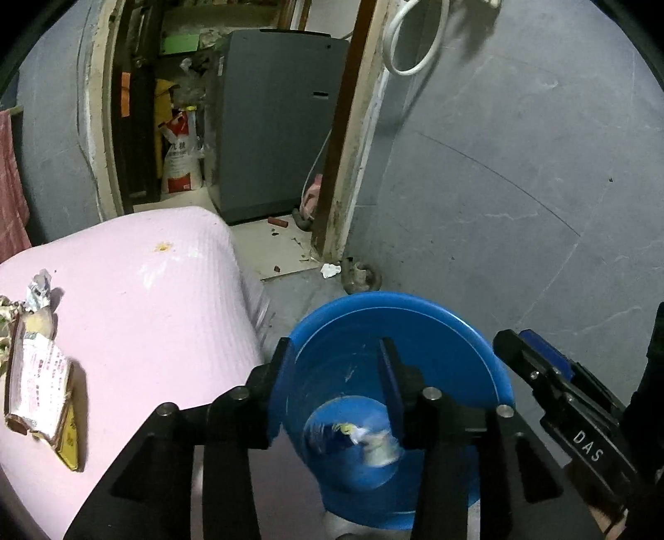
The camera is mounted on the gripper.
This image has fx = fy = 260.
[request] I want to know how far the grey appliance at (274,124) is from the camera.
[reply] Approx. 0.847 metres.
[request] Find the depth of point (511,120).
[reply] Approx. 0.379 metres.
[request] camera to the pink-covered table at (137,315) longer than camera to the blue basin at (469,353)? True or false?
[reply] False.
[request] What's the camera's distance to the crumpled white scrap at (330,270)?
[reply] Approx. 0.959 metres.
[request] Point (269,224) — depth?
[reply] Approx. 1.145 metres.
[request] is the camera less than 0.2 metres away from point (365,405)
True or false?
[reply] False.
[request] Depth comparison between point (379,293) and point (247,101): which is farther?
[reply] Point (247,101).
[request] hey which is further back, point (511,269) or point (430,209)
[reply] Point (430,209).
